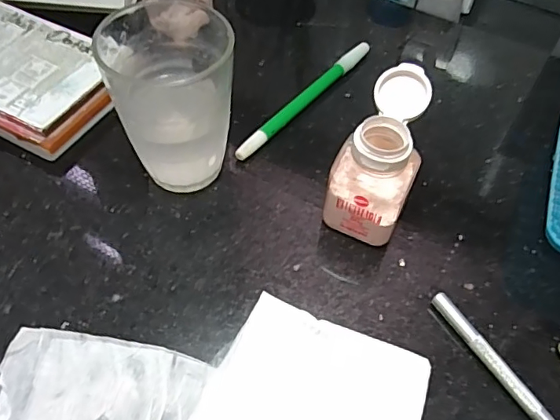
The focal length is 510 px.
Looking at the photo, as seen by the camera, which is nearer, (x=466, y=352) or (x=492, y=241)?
(x=466, y=352)

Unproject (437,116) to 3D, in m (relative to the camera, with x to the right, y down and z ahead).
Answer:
(0.111, -0.066, 0.353)

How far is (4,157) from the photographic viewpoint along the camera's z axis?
1.047 ft

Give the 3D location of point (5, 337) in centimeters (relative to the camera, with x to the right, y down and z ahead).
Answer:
(-13.2, 6.1, 25.3)

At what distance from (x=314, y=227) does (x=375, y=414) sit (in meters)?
0.106

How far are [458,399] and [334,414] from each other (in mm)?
61

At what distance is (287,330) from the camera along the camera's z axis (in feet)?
0.811

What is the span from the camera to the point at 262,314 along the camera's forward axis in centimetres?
25.2

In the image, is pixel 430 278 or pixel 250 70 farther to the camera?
pixel 250 70

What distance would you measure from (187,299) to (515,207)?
0.660ft

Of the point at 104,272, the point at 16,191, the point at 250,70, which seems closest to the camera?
the point at 104,272

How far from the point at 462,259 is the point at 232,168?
148 mm

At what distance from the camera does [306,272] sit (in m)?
0.280

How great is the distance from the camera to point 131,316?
26.2 centimetres

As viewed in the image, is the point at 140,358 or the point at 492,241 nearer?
the point at 140,358

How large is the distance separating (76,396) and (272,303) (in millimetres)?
99

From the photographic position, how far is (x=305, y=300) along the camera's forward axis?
0.888 feet

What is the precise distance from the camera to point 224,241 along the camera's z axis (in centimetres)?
29.0

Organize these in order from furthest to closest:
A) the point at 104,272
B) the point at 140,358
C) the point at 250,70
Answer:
the point at 250,70
the point at 104,272
the point at 140,358

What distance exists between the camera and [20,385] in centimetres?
24.0

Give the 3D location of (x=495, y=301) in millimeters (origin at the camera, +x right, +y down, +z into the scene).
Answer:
(116, 49, 273)

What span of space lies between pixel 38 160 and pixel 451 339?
0.861ft

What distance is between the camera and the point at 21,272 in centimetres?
27.5
